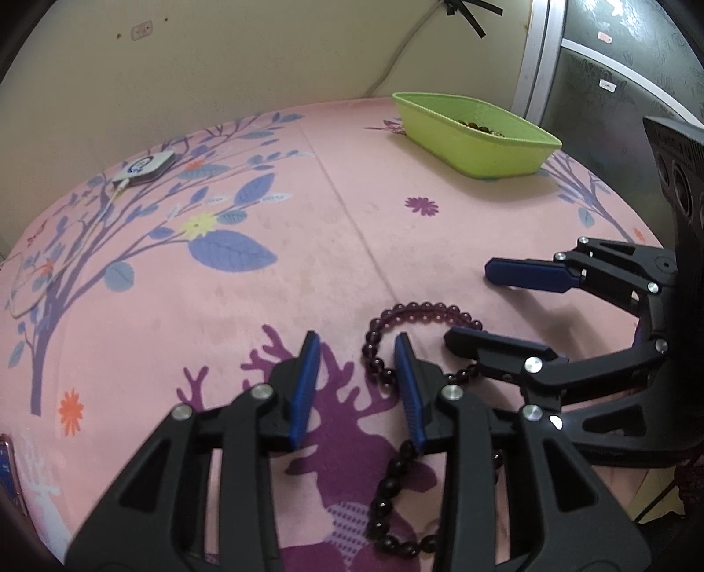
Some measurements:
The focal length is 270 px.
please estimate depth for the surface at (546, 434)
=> 0.053 m
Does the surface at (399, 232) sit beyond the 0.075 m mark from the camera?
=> Yes
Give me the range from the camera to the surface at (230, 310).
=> 0.139 m
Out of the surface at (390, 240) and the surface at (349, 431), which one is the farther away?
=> The surface at (390, 240)
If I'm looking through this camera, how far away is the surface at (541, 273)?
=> 0.128 m
